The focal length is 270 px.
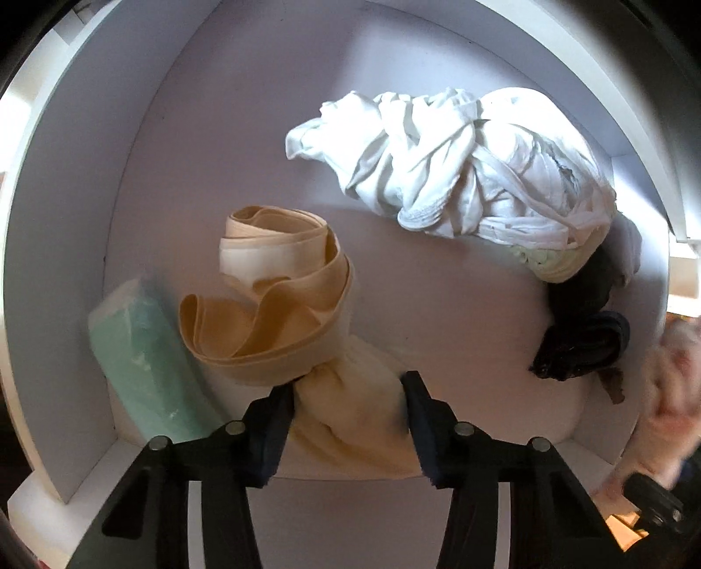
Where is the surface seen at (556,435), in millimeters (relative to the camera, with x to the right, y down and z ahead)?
(223, 143, 197)

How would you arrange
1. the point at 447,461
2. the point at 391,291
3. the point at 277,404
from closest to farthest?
the point at 447,461 → the point at 277,404 → the point at 391,291

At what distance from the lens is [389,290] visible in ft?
0.47

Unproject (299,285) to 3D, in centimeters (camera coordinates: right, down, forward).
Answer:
(-1.4, -0.5, 8.1)

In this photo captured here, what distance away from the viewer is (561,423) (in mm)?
196

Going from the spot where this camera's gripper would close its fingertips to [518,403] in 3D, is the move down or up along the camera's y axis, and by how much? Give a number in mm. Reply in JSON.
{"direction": "down", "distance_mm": 48}

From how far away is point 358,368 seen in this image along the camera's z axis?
93 mm

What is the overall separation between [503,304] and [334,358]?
0.421 ft

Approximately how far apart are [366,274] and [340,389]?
69mm

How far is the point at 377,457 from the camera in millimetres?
92

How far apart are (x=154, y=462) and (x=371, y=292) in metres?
0.12

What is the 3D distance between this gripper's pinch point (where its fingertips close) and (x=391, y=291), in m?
0.05

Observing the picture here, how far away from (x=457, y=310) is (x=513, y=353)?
0.07 metres

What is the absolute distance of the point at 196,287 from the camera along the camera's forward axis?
0.13 meters

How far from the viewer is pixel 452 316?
152 mm

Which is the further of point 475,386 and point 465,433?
point 475,386

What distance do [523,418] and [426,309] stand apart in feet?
0.48

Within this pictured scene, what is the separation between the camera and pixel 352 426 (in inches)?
3.47

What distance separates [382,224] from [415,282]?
0.120 feet

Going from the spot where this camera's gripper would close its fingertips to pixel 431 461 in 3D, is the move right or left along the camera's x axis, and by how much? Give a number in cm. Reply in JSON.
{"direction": "right", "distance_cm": 2.2}

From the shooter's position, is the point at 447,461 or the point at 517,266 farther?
the point at 517,266

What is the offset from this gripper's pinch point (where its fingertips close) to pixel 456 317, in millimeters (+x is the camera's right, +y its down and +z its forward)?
(65, -26, 22)

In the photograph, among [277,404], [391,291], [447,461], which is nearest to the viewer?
[447,461]

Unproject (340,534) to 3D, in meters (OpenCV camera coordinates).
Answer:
(-0.006, 0.187, 0.157)

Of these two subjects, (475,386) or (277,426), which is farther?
(475,386)

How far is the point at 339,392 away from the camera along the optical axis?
0.290ft

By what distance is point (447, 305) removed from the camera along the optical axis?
0.15 metres
